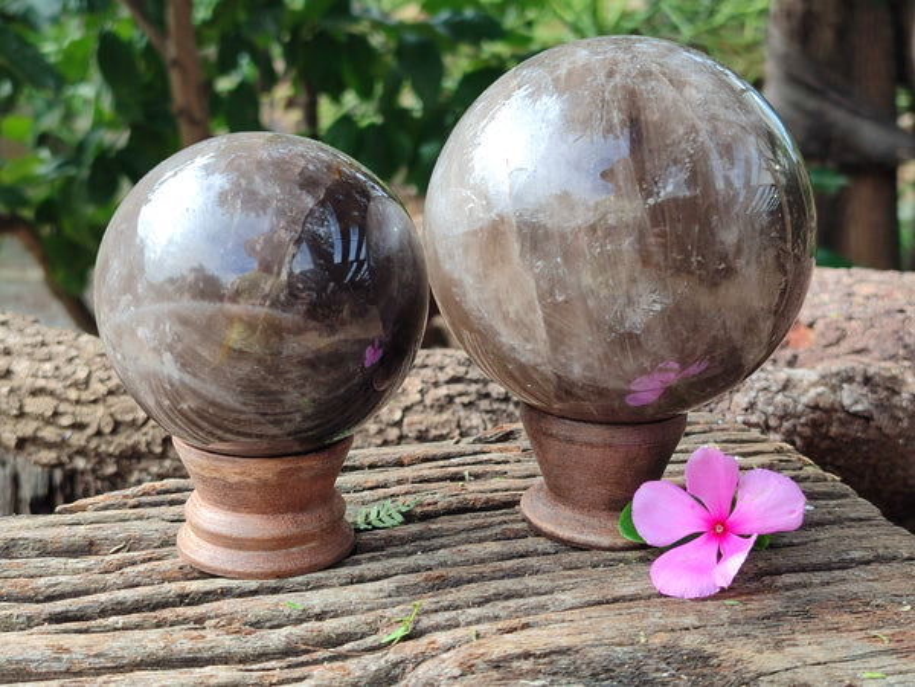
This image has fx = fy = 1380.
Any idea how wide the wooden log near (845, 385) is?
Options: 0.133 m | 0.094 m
0.094 m
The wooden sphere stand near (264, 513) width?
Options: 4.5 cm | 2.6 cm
4.5 cm
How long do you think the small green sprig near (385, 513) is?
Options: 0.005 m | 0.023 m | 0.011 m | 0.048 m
0.023 m
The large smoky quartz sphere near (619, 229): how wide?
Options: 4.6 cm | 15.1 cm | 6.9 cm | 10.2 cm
10.2 cm
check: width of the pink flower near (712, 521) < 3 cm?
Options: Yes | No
No
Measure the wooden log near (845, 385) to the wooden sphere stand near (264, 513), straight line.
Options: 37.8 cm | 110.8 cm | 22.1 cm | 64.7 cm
22.1 cm
